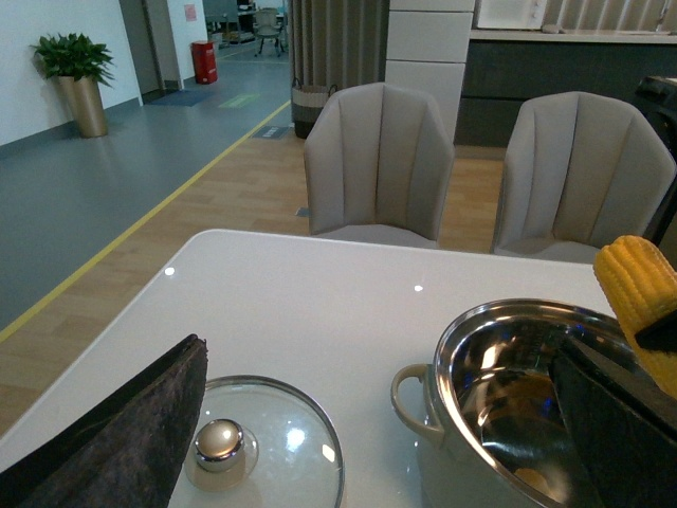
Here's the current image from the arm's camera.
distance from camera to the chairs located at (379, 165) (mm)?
1453

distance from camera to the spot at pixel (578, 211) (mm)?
1372

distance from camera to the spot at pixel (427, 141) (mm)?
1325

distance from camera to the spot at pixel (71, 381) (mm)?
539

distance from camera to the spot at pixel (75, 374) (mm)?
551

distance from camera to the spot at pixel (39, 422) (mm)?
487

